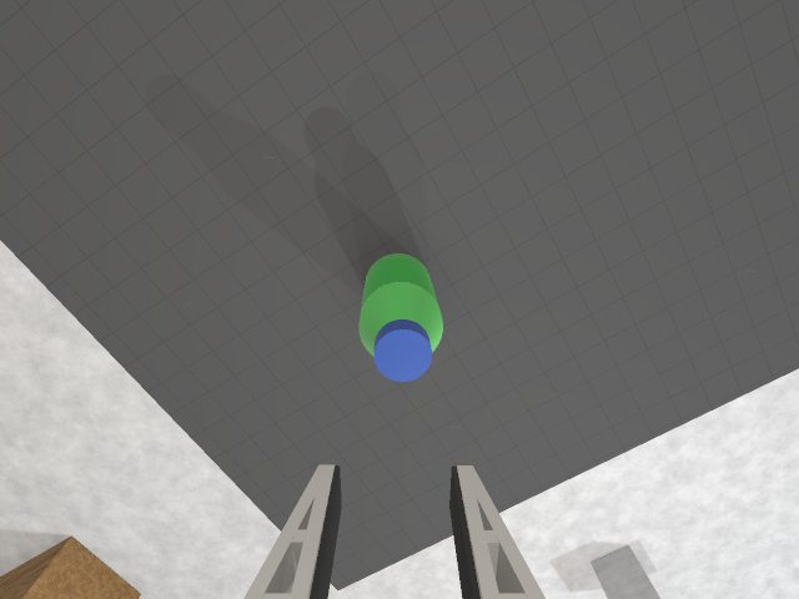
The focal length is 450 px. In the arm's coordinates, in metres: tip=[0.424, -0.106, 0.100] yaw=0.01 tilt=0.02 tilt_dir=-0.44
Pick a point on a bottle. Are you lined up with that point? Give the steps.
Bottle: pixel (400, 317)
Where the gripper would land: (391, 308)
Offset right in the picture ~ 0.005 m
Offset up in the picture ~ -0.002 m
Picture right, in the arm's axes = (cos(yaw), sin(yaw)) = (cos(0.01), sin(0.01)) = (1.000, 0.010)
Picture up, in the arm's axes = (-sin(yaw), cos(yaw)) = (-0.010, 1.000)
Move = offset right * picture right + offset up * picture up = 0.005 * (1.000, 0.010) + (-0.002) * (-0.010, 1.000) = (0.005, -0.002) m
Target = tip + move = (0.424, -0.106) + (0.005, -0.002) = (0.429, -0.108) m
Distance to move = sqrt(0.005**2 + (-0.002)**2) = 0.005 m
Lined up (within 0.02 m)? 0.005 < 0.02, so yes
